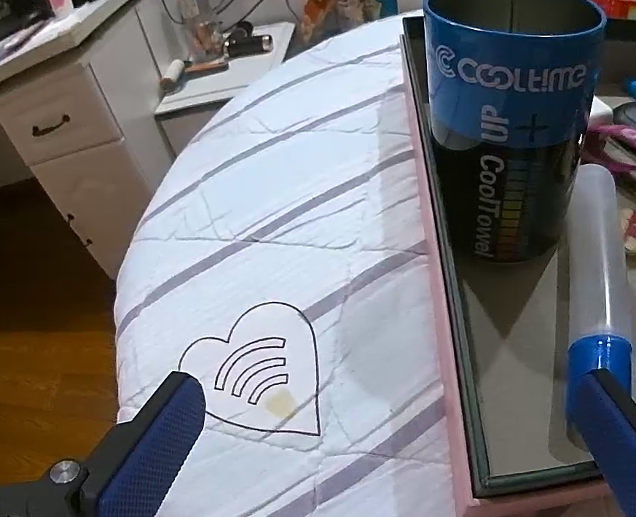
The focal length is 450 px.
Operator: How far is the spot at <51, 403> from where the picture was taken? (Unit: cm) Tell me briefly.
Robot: Around 100.9 cm.
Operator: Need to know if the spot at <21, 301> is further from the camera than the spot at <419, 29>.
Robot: Yes
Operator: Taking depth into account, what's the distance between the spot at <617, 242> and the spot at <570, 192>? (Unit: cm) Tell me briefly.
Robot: Estimated: 3.0 cm.
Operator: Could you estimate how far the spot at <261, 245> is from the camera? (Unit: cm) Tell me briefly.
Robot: About 23.2 cm from the camera.
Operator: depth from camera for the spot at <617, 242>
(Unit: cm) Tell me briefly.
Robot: Maybe 15.1 cm.
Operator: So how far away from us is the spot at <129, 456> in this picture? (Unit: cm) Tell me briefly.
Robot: Roughly 7.8 cm.
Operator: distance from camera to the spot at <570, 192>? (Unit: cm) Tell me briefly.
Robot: 16.6 cm or so.
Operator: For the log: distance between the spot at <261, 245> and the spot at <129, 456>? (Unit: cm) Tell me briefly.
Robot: 16.0 cm or so.
